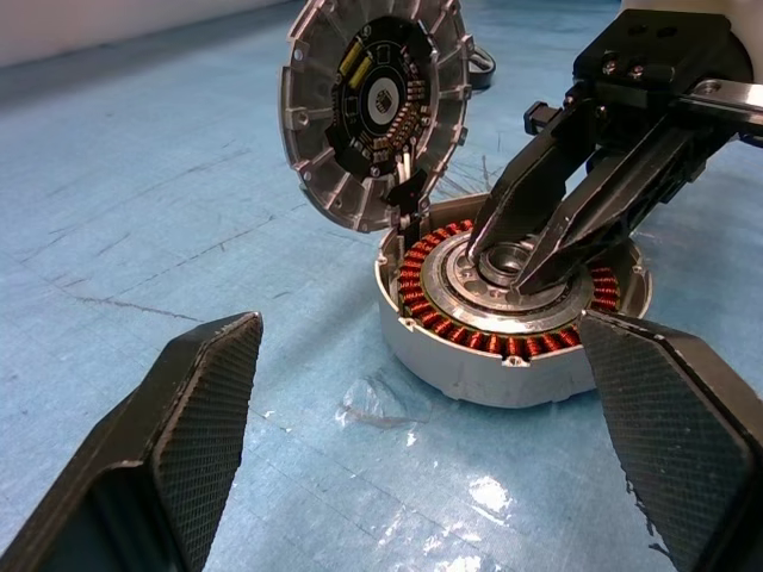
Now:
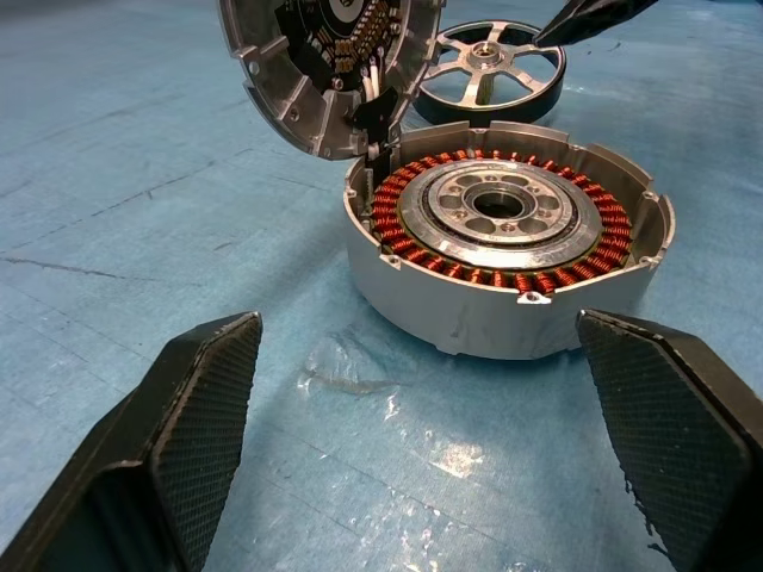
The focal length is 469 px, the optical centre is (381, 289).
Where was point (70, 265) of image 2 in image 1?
[162, 308]
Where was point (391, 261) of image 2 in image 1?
[407, 324]
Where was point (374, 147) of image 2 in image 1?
[406, 218]
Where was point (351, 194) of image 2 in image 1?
[382, 261]
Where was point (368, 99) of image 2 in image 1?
[401, 181]
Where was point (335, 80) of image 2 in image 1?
[373, 169]
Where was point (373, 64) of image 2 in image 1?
[406, 152]
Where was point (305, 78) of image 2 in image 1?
[348, 174]
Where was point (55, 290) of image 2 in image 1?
[151, 330]
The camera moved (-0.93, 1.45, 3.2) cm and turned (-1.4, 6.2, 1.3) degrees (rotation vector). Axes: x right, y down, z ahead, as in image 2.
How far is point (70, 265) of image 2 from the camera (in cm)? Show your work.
Same point in image 1: (162, 308)
Lens distortion: small
Corrected for the turn = (162, 308) rotated by (1.4, -6.2, -1.3) degrees = (97, 303)
Shift in y = 303 - 265 = 38 px
Pixels from centre = 303 - 289 = 14 px
Depth = (focal length * move down - pixels from centre * move ahead) / shift = (469 * 1.45 - 14 * 3.2) / 38 = (680.05 - 44.8) / 38 = 635.25 / 38 = 16.7 cm
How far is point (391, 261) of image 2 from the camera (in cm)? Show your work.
Same point in image 1: (407, 324)
Lens distortion: small
Corrected for the turn = (407, 324) rotated by (1.4, -6.2, -1.3) degrees = (357, 312)
Shift in y = 312 - 261 = 51 px
Pixels from centre = 312 - 289 = 23 px
Depth = (focal length * move down - pixels from centre * move ahead) / shift = (469 * 1.45 - 23 * 3.2) / 51 = (680.05 - 73.6) / 51 = 606.45 / 51 = 11.9 cm
